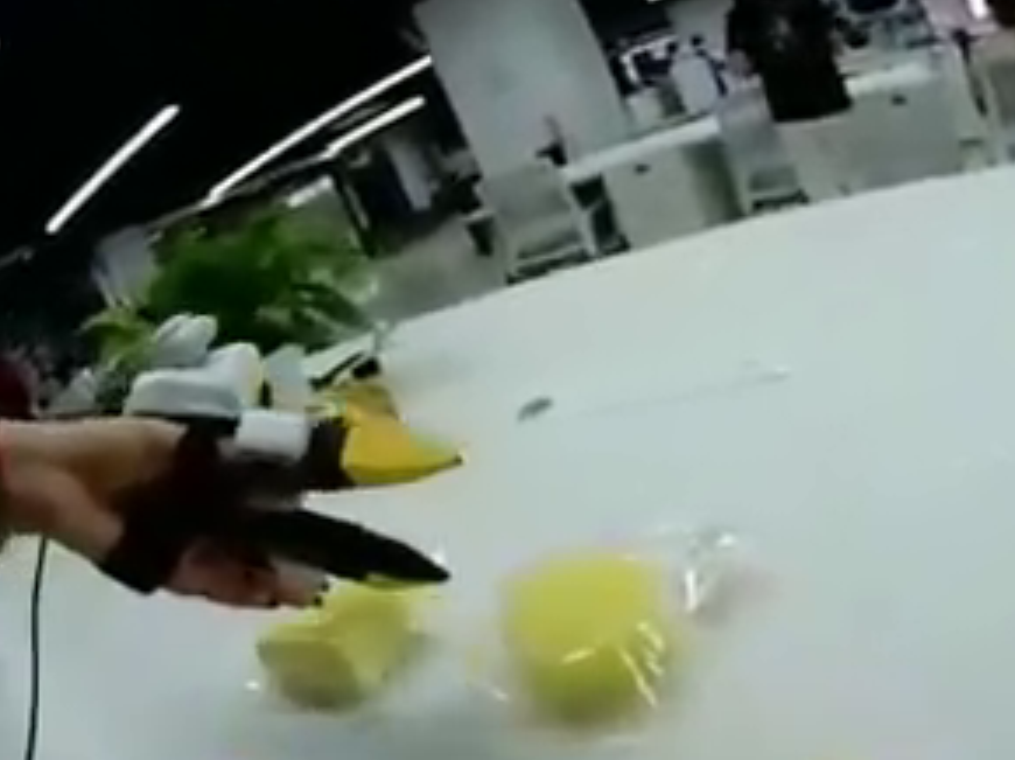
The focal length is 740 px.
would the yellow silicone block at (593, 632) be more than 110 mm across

Nope.

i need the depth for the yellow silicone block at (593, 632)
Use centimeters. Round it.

About 32 cm.

